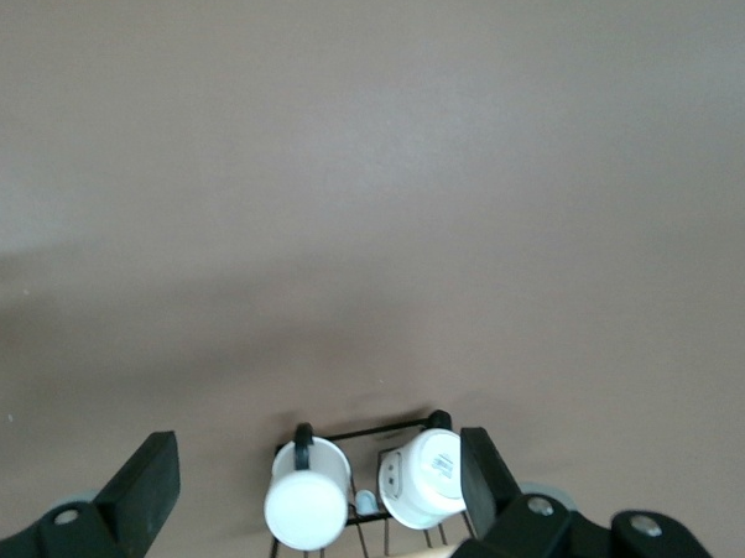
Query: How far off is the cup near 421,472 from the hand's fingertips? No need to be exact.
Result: 375 mm
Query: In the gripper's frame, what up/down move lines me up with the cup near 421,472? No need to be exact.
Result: down 194 mm
